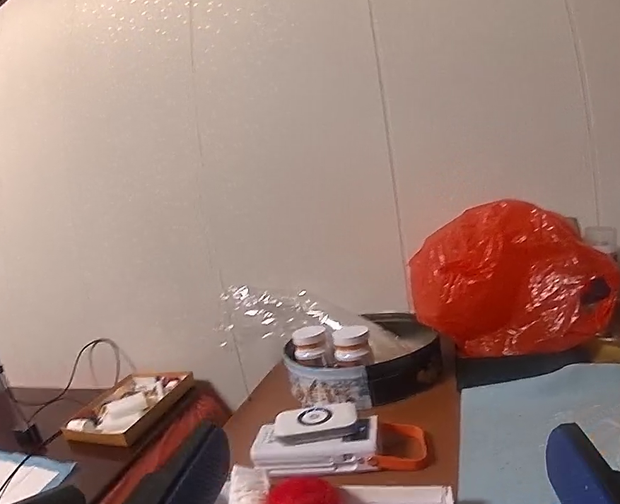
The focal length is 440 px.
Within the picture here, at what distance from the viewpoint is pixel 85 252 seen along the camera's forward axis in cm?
104.6

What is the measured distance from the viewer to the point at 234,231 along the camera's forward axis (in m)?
0.915

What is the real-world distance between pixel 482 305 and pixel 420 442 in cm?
21.2

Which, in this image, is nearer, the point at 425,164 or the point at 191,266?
the point at 425,164

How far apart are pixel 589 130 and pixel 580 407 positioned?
1.744 feet

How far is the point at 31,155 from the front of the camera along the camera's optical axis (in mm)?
1063

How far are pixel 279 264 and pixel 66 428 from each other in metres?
0.587

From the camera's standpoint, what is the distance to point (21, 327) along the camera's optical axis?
1.186m

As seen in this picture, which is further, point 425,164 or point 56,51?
point 56,51

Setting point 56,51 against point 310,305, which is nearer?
point 310,305

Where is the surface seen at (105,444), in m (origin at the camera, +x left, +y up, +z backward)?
(0.422, -0.358, -0.737)

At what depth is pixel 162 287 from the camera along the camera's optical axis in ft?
3.252

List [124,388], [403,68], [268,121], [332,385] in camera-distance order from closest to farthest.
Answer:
1. [332,385]
2. [403,68]
3. [268,121]
4. [124,388]

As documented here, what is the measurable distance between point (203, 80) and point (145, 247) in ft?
1.307

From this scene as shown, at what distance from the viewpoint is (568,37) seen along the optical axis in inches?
26.21

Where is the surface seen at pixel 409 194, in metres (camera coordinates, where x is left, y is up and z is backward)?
(-0.185, 0.111, -0.804)

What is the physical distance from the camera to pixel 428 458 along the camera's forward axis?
44.2 centimetres

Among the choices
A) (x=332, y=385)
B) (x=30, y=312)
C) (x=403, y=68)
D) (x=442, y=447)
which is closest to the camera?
(x=442, y=447)

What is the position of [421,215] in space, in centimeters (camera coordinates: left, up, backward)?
(-20.8, 7.1, -80.3)

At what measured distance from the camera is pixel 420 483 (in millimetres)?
402

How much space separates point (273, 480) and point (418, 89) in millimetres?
696

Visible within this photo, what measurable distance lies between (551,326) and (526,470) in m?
0.217

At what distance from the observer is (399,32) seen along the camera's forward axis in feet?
2.490
